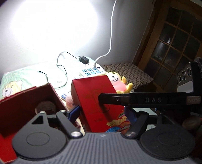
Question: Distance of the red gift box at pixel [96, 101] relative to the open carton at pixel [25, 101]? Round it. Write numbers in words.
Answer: ten inches

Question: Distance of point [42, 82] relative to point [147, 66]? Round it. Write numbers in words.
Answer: sixty-one inches

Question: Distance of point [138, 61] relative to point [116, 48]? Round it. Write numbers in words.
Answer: twenty-five inches

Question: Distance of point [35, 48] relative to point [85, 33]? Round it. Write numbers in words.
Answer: sixteen inches

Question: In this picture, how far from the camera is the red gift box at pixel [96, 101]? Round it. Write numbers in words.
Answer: six inches

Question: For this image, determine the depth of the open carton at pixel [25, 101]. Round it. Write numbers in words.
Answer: nine inches

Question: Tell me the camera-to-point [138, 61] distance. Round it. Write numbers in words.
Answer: fifty-nine inches

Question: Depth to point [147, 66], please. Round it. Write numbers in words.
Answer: fifty-nine inches

